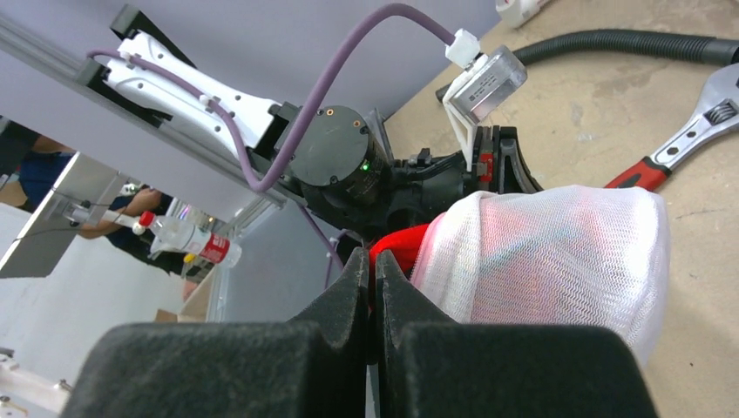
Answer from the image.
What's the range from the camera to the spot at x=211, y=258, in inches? 34.5 in
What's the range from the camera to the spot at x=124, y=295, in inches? 102.0 in
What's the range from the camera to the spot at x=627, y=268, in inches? 5.8 in
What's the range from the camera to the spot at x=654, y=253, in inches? 5.8 in
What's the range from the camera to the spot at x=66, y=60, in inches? 24.2 in
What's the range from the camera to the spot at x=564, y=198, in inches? 6.7 in
